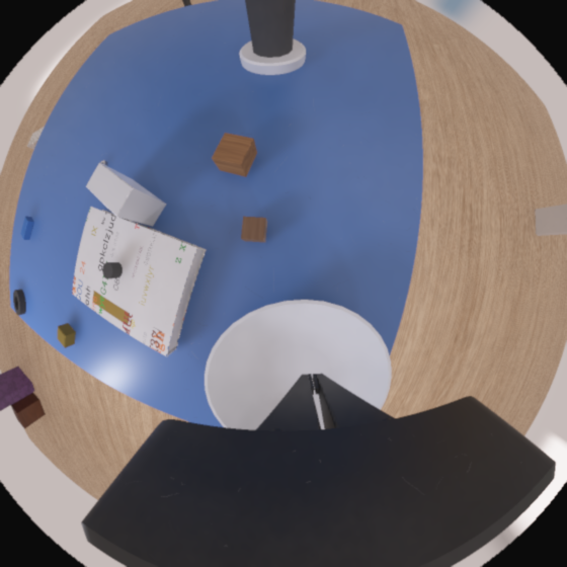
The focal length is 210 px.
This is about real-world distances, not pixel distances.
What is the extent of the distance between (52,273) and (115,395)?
128.8cm

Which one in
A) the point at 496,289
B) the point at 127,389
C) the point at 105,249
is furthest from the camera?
the point at 496,289

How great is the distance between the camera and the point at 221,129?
194mm

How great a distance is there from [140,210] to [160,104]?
0.589 ft

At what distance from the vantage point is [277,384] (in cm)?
21.5

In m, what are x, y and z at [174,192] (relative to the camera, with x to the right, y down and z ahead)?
(-0.119, -0.099, 0.200)

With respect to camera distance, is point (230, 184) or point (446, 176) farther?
point (446, 176)

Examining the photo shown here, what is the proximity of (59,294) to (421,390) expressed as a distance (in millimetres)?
1516

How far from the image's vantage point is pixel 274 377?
0.21m

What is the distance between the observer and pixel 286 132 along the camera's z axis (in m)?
0.20

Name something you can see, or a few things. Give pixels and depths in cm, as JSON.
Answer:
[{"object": "book", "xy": [141, 278], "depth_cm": 18.4}, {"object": "block", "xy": [235, 154], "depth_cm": 16.8}, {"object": "cap", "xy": [111, 270], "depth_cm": 16.7}, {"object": "box", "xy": [125, 195], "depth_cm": 13.9}, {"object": "bowl", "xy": [290, 351], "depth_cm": 21.1}, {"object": "cube", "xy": [254, 229], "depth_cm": 18.4}]

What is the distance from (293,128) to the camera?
194 millimetres

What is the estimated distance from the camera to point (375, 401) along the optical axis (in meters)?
0.19

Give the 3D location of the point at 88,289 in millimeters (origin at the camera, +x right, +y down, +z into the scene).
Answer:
(-237, 7, 185)

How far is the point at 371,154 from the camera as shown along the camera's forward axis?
0.645 ft

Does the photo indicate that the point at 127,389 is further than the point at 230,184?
Yes

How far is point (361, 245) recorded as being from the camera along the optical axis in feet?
0.68

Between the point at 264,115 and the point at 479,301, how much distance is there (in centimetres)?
144.4
